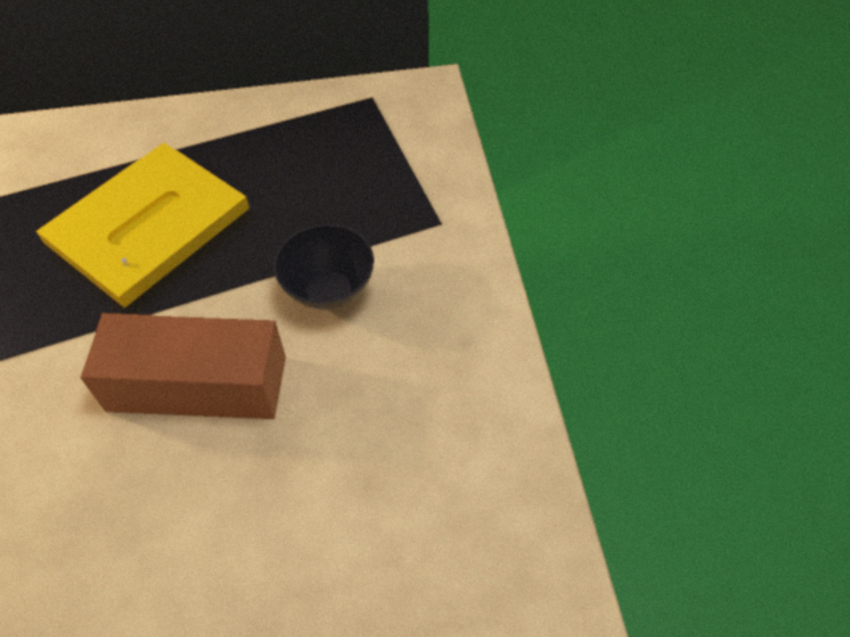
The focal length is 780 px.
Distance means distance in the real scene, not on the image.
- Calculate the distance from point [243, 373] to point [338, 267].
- 181 millimetres
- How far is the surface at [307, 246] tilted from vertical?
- 26 deg
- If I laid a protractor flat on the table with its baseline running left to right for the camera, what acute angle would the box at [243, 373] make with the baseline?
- 3 deg
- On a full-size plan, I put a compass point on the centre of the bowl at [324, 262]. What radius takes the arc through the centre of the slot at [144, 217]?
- 224 millimetres
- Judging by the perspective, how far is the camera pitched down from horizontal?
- 56 deg
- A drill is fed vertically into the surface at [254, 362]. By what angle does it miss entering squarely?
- 0 deg
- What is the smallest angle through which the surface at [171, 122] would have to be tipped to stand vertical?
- 90 deg
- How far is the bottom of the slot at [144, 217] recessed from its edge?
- 8 millimetres
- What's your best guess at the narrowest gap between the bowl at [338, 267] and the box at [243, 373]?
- 36 millimetres
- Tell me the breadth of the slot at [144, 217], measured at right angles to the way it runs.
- 24 millimetres
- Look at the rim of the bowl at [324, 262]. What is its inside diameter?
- 94 millimetres
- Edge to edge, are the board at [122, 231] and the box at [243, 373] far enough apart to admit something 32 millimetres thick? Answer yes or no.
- Yes
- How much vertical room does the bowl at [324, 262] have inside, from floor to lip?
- 45 millimetres
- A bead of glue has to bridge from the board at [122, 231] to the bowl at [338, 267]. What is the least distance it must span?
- 107 millimetres
